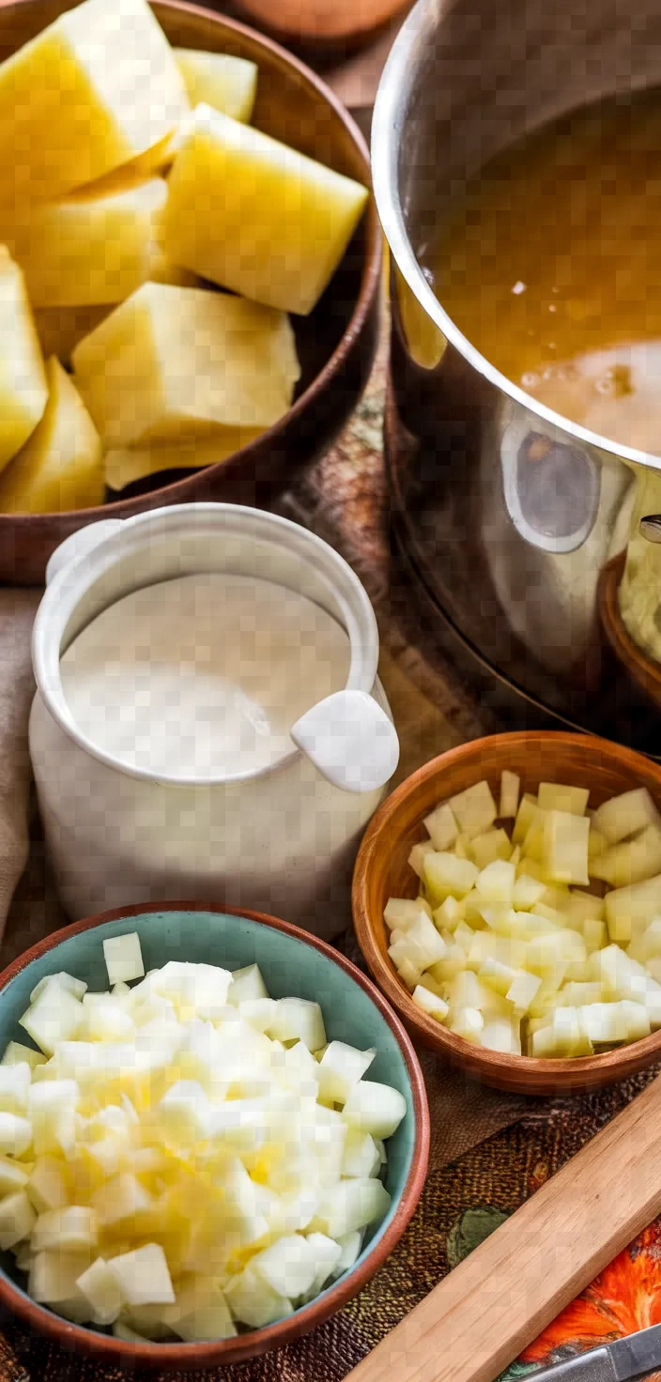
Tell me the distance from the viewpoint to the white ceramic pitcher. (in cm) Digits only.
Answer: 48.8
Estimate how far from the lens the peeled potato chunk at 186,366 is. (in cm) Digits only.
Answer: 54.9
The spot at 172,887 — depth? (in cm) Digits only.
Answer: 50.2
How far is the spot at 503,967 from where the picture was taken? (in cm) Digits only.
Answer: 50.1
